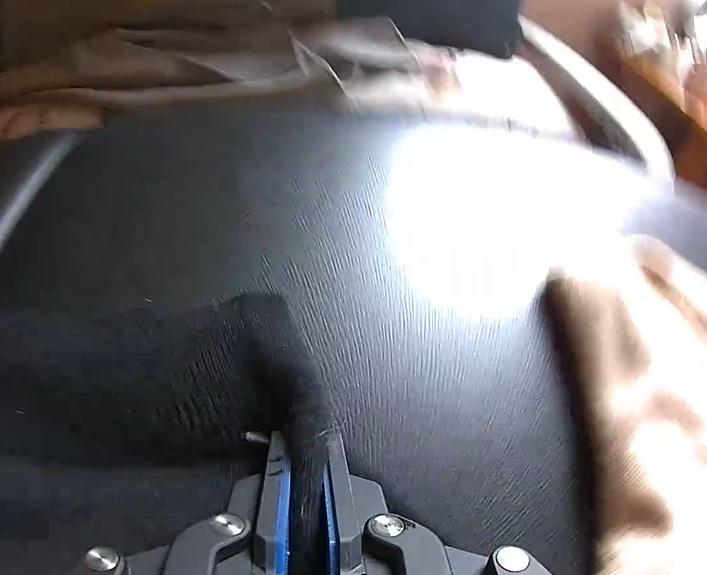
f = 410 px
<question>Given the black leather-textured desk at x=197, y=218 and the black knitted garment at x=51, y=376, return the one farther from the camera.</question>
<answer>The black leather-textured desk.</answer>
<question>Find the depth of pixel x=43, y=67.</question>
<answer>514mm.</answer>
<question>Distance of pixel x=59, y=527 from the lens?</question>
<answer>90mm.</answer>
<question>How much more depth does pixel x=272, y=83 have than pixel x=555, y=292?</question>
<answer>302mm.</answer>
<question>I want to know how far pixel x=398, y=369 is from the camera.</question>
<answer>161mm.</answer>
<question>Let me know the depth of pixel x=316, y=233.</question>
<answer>207mm.</answer>
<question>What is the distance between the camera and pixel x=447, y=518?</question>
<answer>123mm.</answer>
